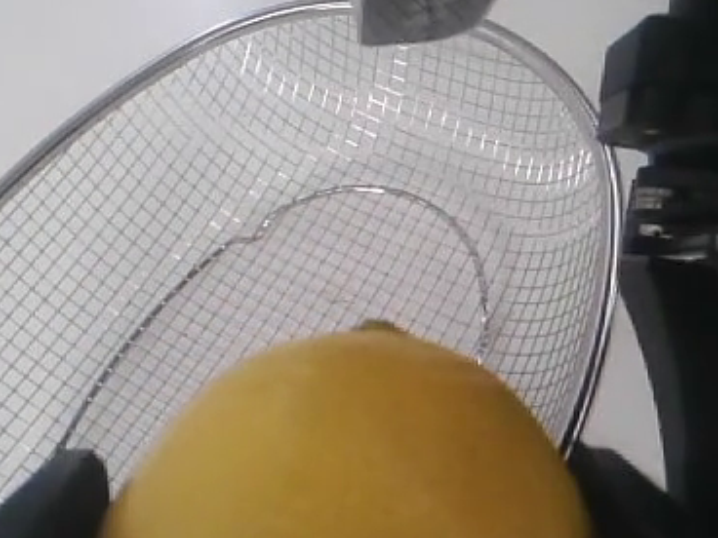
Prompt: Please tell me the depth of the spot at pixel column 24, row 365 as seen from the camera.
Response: The spot at pixel column 24, row 365 sits about 348 mm away.

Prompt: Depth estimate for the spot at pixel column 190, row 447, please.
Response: Roughly 99 mm.

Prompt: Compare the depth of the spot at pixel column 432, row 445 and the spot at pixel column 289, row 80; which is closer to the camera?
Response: Closer: the spot at pixel column 432, row 445

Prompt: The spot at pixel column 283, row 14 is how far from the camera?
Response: Close to 349 mm.

